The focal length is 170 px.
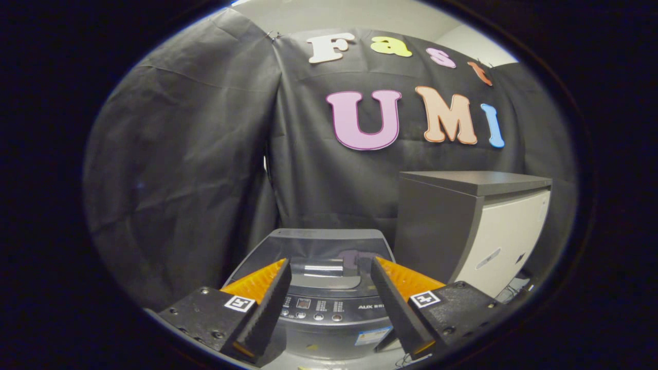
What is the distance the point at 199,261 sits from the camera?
0.277m

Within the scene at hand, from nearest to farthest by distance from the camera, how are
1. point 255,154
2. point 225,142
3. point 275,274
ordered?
1. point 275,274
2. point 225,142
3. point 255,154

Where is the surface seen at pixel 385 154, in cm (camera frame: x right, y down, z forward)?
(19.5, -15.8, 59.5)

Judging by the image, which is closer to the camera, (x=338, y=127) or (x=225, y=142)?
(x=225, y=142)

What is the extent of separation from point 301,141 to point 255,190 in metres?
0.273

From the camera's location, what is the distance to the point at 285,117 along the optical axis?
1.967 ft

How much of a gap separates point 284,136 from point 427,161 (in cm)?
57.4

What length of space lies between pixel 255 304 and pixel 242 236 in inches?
18.82

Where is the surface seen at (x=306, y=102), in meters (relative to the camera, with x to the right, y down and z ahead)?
(-0.111, -0.415, 0.588)

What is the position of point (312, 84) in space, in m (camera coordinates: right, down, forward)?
(-0.087, -0.516, 0.567)

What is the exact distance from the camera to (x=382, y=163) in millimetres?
602

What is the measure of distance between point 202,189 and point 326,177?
433mm

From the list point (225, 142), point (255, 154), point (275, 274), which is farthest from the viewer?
point (255, 154)

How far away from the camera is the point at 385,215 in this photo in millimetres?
633

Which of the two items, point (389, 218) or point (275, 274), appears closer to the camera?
point (275, 274)

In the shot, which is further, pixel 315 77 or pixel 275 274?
pixel 315 77

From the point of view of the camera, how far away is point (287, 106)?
1.935ft

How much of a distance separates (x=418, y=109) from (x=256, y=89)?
62.6cm

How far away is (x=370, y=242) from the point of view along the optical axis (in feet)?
1.470

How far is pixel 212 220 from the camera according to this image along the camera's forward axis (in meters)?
0.344

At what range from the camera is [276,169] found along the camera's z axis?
62.5 centimetres

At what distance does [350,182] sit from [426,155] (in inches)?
12.83

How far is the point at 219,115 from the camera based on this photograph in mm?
337
